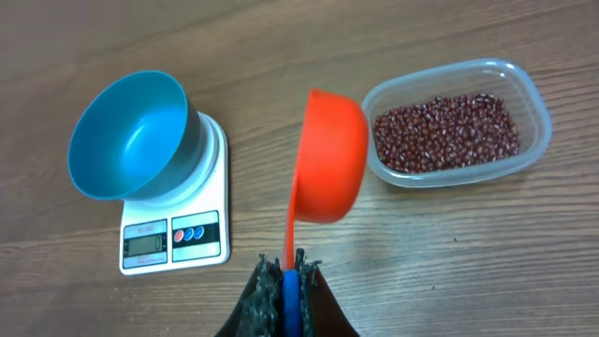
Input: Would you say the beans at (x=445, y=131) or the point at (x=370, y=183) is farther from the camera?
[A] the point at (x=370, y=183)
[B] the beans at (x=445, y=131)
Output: A
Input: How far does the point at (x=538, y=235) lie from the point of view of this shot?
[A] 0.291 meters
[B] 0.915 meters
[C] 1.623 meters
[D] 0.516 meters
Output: A
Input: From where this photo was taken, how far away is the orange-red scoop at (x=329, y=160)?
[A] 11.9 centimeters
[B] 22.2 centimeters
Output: A
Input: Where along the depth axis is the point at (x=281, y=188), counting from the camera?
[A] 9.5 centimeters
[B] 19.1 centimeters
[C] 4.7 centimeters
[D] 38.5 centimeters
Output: D
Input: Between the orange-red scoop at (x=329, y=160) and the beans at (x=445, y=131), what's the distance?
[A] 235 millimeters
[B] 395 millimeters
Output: A
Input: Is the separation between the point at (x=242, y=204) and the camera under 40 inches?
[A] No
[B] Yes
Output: B
